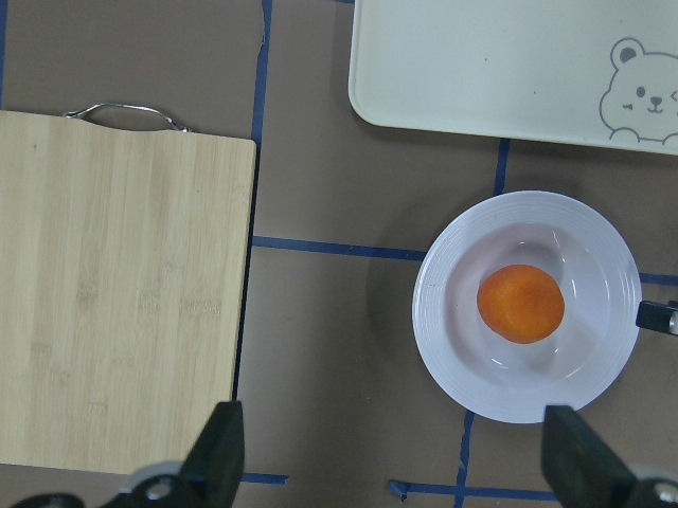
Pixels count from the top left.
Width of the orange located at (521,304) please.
0.073 m.
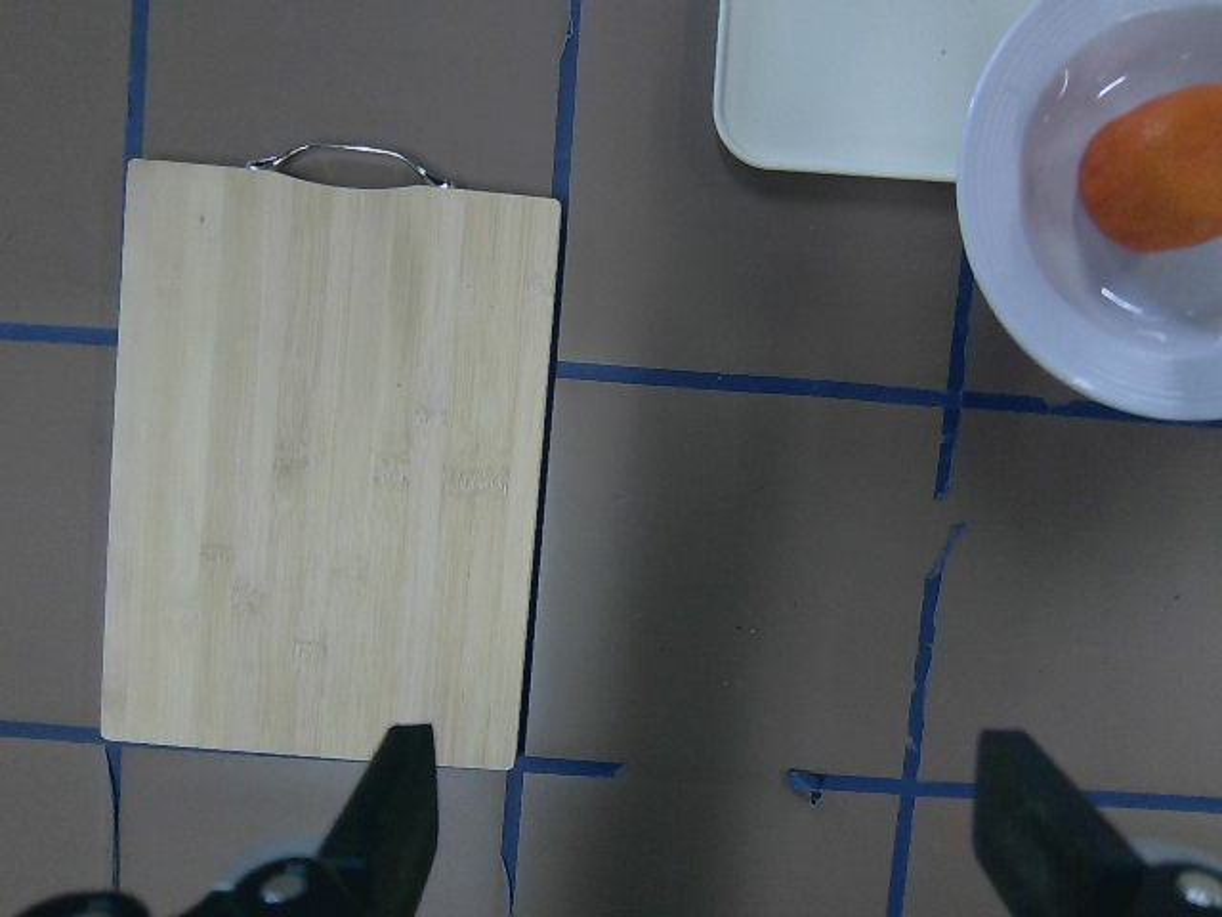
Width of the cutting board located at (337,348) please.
0.245 m.
